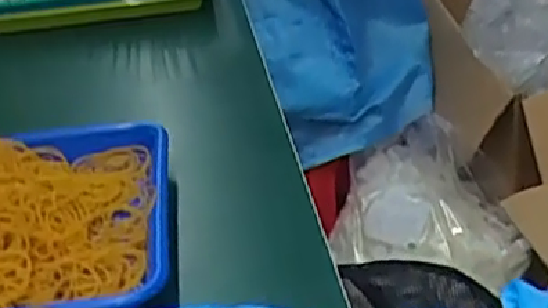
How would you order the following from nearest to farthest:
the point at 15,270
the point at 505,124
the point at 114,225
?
1. the point at 15,270
2. the point at 114,225
3. the point at 505,124

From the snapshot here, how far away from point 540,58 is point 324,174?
1.367 feet

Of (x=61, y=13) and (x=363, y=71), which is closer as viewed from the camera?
(x=61, y=13)

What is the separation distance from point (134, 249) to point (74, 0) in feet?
1.61

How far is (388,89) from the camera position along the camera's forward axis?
139.4cm

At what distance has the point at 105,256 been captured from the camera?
554 mm

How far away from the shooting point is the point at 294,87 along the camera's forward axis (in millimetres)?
1357

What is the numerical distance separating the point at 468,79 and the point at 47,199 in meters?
1.01

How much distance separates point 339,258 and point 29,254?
0.90 metres

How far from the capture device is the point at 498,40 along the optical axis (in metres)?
1.35

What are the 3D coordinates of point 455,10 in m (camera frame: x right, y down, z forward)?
(0.339, -0.268, 1.485)

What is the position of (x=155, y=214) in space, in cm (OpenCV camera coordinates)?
(-8.5, 4.4, 59.1)

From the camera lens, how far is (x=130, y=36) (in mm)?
971

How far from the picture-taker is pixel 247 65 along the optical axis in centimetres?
90.4

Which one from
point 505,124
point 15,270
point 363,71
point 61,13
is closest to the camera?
point 15,270

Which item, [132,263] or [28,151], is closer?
[132,263]

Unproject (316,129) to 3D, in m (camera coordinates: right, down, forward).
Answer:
(0.072, -0.042, 1.373)

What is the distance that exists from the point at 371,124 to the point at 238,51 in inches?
20.96

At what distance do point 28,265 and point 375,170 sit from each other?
950 mm

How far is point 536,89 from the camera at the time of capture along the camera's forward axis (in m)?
1.26

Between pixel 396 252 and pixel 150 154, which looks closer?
pixel 150 154

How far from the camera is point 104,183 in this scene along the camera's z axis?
642 millimetres

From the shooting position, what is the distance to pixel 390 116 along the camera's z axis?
1.41 meters
